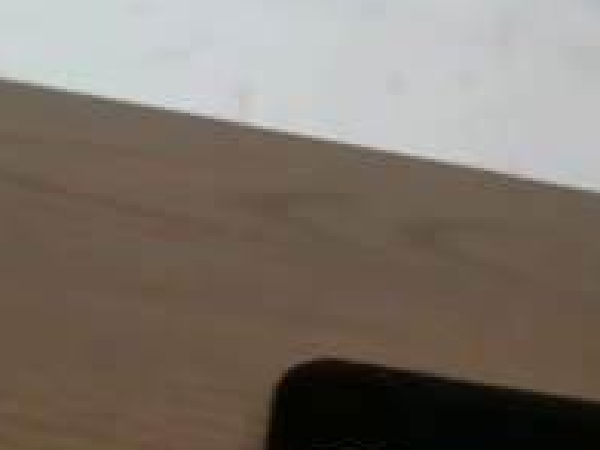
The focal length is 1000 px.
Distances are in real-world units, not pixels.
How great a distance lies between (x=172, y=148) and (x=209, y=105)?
0.163 feet

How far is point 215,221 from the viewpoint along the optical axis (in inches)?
19.69

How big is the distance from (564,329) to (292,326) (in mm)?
132

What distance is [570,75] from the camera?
0.576 m

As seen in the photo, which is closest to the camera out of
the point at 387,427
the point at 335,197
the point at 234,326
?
the point at 387,427

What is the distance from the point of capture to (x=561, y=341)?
45.0cm

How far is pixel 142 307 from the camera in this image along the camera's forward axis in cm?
42.6

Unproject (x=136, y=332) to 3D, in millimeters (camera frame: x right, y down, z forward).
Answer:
(-66, 44, 410)

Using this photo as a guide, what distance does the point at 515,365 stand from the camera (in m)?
0.427

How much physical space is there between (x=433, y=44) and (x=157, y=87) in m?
0.163

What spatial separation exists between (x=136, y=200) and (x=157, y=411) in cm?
16.4

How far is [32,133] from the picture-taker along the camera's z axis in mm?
554

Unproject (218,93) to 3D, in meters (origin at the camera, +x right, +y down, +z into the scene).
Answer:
(-0.046, -0.076, 0.600)

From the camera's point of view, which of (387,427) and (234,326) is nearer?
(387,427)

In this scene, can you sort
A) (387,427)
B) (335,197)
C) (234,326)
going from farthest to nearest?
(335,197) → (234,326) → (387,427)

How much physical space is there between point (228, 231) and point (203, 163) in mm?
73

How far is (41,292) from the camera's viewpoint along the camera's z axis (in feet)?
1.392

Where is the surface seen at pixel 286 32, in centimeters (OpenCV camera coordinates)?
(-0.6, -10.9, 58.0)

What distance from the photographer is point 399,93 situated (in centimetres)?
59.0

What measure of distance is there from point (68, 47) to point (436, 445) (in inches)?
14.01

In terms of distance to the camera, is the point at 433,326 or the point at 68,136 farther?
the point at 68,136

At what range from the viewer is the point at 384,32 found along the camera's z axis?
22.61 inches

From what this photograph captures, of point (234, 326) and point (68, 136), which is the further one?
point (68, 136)
